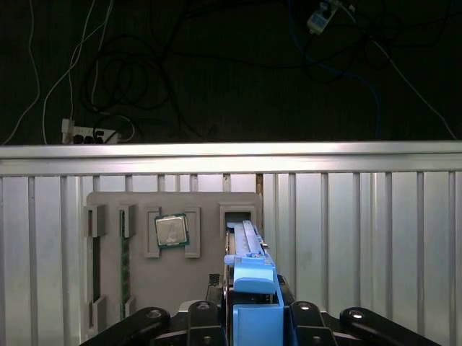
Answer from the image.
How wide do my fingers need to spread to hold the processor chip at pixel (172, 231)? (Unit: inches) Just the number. 1.4
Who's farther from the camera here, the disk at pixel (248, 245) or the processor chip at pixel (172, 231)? processor chip
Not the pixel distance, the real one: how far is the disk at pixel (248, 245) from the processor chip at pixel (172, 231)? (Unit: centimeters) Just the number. 17.1
